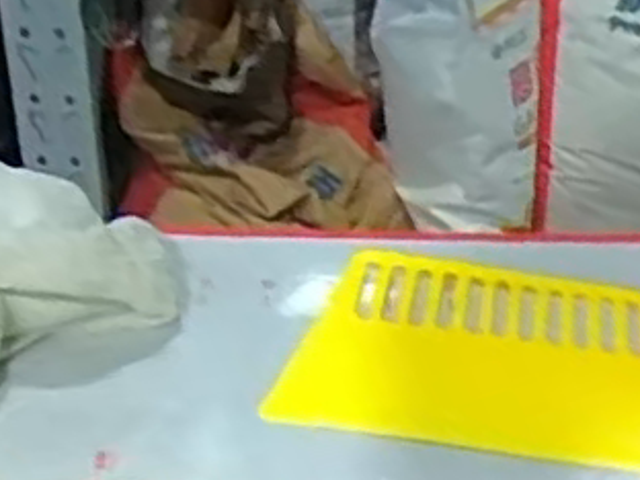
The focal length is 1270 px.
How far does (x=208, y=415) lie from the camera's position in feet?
1.54

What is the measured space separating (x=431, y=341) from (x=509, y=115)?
3.072 feet

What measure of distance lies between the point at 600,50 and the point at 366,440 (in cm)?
103.4

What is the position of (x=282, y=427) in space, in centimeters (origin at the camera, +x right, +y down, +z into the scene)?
(-1.3, 6.7, 45.6)

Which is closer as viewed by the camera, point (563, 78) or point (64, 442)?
point (64, 442)

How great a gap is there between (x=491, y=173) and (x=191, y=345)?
3.167 feet

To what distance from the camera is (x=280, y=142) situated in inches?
62.55

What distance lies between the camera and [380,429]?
1.503 feet

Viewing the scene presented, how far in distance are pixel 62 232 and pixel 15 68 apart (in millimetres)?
947

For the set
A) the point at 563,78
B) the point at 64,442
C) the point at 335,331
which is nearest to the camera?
the point at 64,442

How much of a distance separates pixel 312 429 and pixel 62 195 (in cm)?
12.5

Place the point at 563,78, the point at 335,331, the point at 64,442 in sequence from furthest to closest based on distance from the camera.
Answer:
the point at 563,78 > the point at 335,331 > the point at 64,442

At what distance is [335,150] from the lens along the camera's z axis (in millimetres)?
1564

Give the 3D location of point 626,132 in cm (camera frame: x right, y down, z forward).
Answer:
(33.9, -12.0, 139.0)

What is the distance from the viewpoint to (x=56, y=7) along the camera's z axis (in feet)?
4.29

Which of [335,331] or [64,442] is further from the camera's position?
[335,331]

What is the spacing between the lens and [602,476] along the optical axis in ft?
1.45

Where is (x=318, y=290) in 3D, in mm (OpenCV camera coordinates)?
(0, 21, 532)

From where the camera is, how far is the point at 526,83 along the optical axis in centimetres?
137.7

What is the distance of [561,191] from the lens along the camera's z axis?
1.43 m

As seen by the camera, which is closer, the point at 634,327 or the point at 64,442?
the point at 64,442

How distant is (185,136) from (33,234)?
102.5cm

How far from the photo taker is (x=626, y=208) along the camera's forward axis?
1.44m
